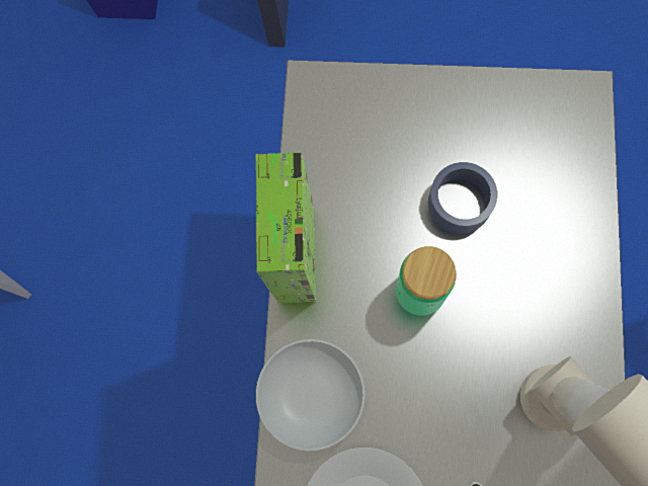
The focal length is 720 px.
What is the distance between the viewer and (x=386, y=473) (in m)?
0.988

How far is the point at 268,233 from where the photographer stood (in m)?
0.852

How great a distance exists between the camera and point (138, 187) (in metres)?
1.968

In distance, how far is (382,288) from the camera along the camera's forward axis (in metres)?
1.059

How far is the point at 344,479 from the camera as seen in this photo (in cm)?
99.2

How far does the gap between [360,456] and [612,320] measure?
410 mm

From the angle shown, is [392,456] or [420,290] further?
[392,456]

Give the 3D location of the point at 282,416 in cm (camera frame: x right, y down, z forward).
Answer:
(-5.7, 24.4, 101.3)

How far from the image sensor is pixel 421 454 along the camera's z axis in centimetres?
100.0

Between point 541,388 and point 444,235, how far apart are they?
276 millimetres

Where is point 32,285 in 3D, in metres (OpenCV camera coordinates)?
(-0.768, 0.111, 1.916)

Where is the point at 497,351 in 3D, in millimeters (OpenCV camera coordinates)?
(250, 156, 1029)

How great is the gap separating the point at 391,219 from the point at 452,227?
0.308 ft

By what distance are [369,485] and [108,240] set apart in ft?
3.904

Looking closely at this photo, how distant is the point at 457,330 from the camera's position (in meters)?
1.039

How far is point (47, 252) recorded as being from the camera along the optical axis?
6.351 feet

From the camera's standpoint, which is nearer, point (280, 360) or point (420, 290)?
point (420, 290)

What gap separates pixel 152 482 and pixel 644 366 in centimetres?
125.7

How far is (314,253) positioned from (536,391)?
366 mm

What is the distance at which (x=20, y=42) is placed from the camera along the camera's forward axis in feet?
6.868
